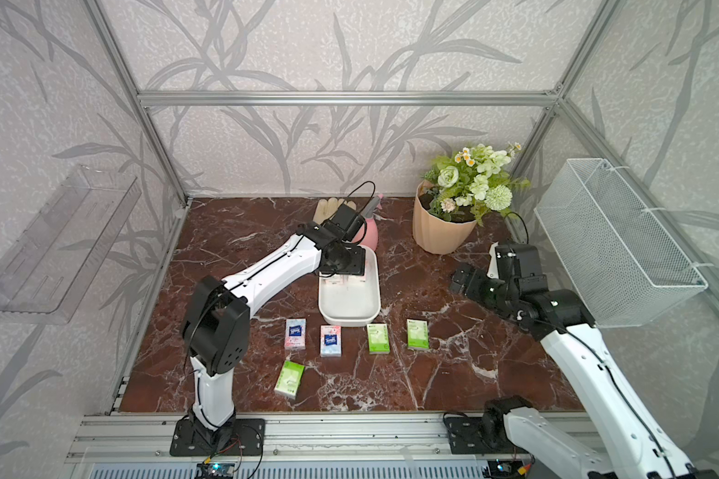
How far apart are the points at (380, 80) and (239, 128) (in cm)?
45.3
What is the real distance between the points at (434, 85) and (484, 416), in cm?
83.1
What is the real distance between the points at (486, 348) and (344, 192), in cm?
68.5
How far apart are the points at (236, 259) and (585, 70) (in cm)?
110.3
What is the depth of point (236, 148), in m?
1.117
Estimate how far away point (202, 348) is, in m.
0.499
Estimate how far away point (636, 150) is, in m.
0.751
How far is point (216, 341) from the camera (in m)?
0.483
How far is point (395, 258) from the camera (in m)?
1.064
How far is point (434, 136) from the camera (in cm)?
109.1
